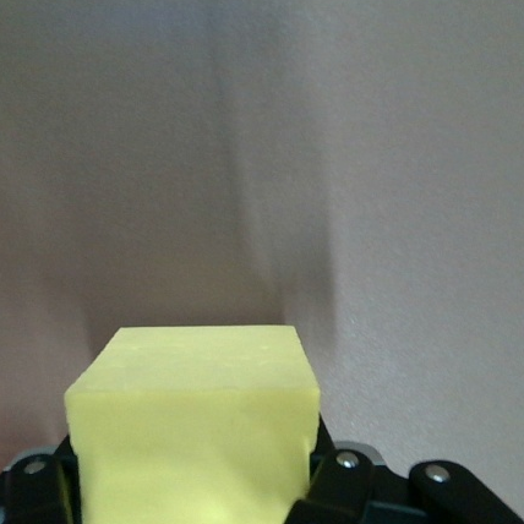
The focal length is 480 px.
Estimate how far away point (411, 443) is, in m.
0.19
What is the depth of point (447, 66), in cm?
17.6
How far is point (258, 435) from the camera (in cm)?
11.4
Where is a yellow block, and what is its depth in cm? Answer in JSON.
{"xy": [192, 419], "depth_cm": 11.3}
